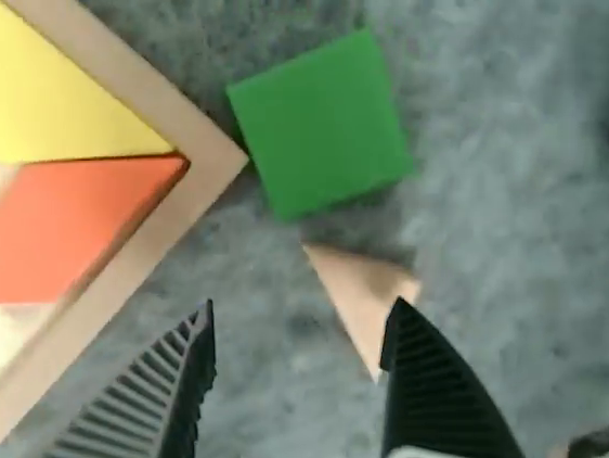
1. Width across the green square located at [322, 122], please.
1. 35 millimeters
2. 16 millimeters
1
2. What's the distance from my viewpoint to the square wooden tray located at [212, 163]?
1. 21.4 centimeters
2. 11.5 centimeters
2
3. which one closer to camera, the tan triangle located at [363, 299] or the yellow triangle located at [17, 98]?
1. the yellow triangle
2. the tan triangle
1
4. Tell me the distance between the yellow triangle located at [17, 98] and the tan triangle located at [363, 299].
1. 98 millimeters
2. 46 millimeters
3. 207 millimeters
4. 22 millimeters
1
